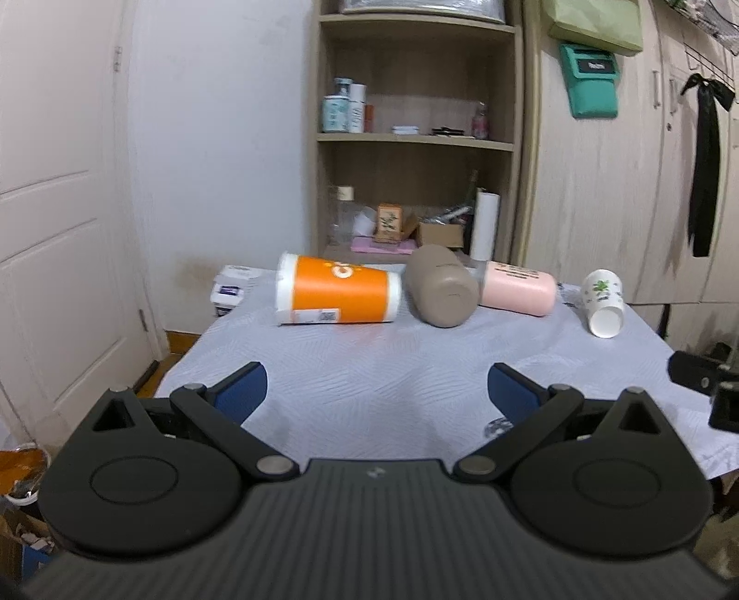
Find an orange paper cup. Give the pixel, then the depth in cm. (337, 296), 38 cm
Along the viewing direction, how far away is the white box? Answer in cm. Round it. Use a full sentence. The range from the camera to the white box is 100 cm.
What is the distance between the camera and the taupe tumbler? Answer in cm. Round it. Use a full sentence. From the lens, the taupe tumbler is about 39 cm away.
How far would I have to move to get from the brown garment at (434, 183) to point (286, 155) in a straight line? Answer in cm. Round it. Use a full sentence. This photo doesn't show any brown garment.
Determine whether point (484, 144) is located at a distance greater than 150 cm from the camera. no
